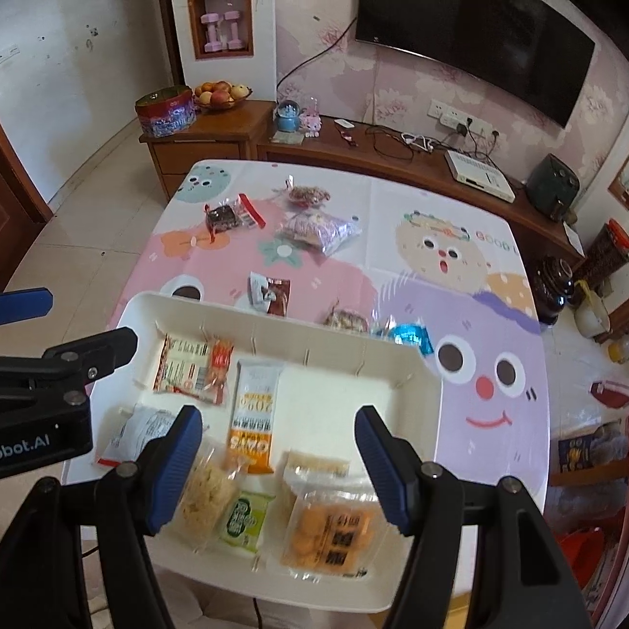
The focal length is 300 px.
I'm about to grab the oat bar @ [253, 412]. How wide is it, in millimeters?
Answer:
44
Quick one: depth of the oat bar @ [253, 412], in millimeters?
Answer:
295
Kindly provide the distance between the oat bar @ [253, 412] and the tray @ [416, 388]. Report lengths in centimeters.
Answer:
17.0
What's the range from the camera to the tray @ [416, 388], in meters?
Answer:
0.278
